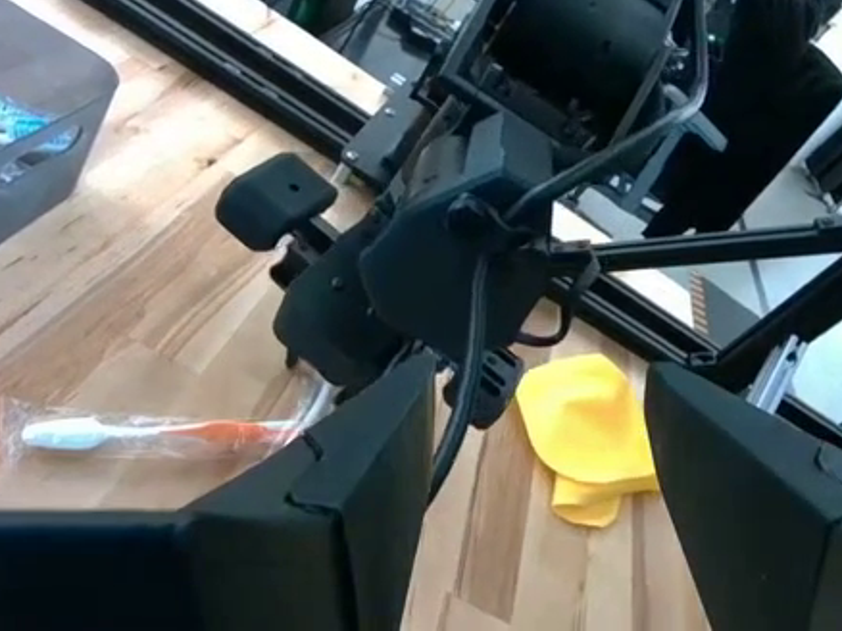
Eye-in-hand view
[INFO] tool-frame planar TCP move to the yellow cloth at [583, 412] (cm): 6.1 to the right and 18.9 down
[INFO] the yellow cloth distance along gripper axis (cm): 31.0
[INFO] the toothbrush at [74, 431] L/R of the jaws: left
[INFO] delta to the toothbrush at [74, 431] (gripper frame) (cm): 20.7 to the left, 10.8 down and 15.5 forward
